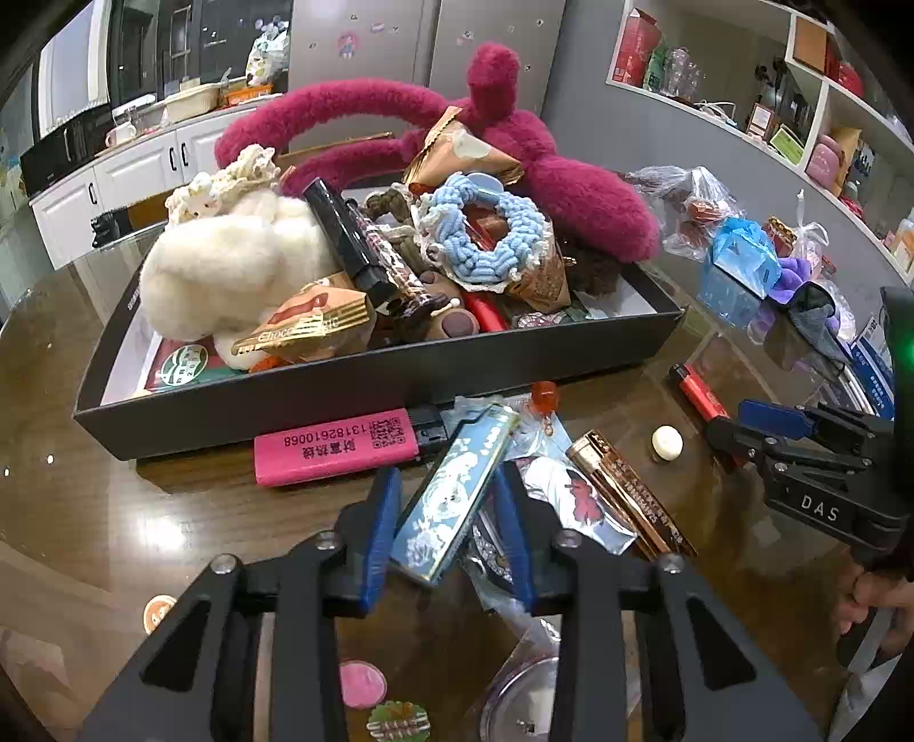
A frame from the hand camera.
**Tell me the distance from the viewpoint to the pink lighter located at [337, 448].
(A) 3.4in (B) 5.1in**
B

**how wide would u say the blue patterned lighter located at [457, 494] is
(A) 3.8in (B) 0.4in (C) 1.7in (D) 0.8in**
D

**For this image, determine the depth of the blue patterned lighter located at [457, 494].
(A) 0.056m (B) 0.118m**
B

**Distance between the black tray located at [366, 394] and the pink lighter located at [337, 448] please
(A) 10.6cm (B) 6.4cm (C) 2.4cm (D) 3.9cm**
C

